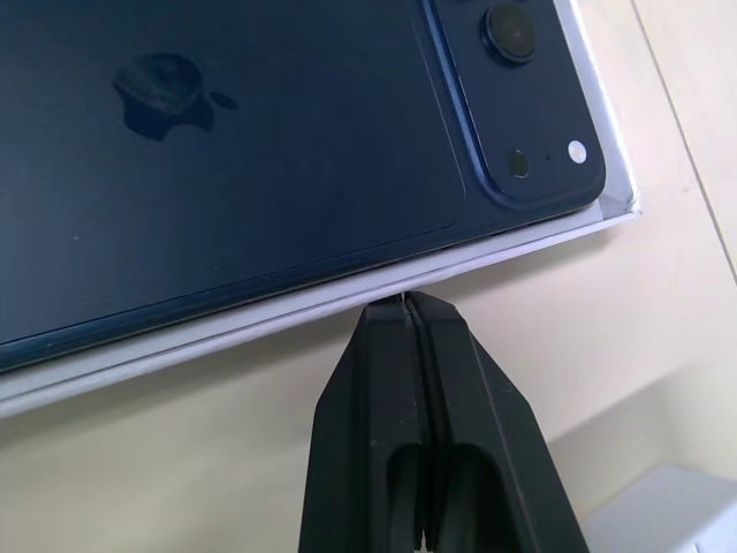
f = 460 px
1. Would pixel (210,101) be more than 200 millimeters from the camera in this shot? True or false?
false
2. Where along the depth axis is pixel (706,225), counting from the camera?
196 millimeters
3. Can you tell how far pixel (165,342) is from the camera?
84 millimeters
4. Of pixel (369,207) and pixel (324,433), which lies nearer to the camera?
pixel (324,433)
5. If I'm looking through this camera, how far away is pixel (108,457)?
99 millimeters
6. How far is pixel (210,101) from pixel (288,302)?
43 millimeters
